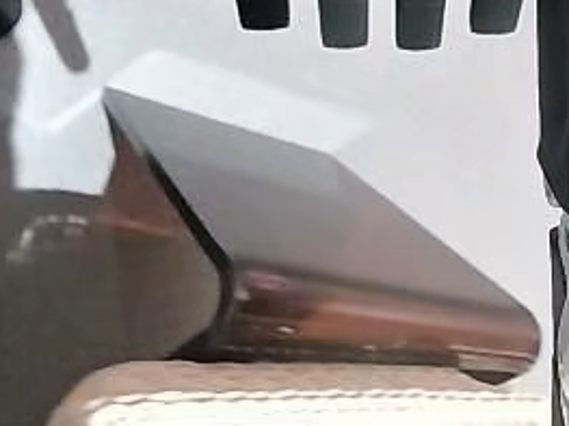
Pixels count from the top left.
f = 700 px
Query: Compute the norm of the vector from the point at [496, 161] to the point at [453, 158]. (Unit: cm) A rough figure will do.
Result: 8
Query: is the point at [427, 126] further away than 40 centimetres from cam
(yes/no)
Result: yes
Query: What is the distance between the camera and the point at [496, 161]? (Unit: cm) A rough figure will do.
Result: 92
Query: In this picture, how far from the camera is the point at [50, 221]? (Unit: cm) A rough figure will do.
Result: 70
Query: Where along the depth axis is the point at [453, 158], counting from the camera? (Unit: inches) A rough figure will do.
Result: 35
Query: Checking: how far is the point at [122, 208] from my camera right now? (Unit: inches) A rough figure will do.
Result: 28
